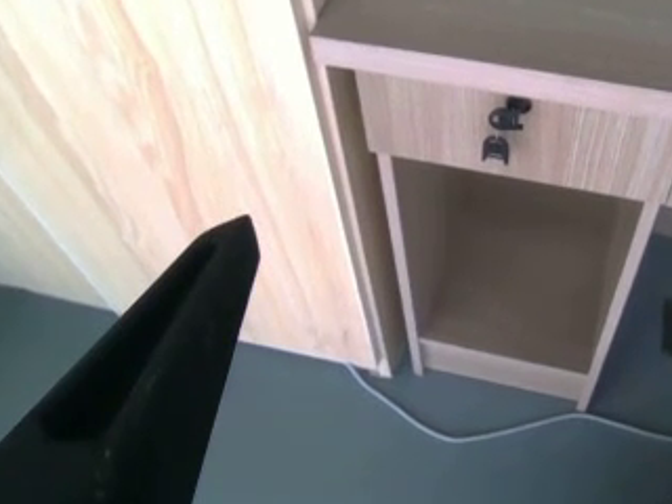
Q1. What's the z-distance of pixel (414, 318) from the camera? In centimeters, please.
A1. 101.2cm

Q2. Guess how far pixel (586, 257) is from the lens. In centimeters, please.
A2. 110.4cm

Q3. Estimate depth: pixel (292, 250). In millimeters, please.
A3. 883mm

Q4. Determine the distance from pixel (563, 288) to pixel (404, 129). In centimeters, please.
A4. 54.6cm

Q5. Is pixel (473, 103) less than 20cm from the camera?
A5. no

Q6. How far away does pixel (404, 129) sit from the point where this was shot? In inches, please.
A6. 26.0in

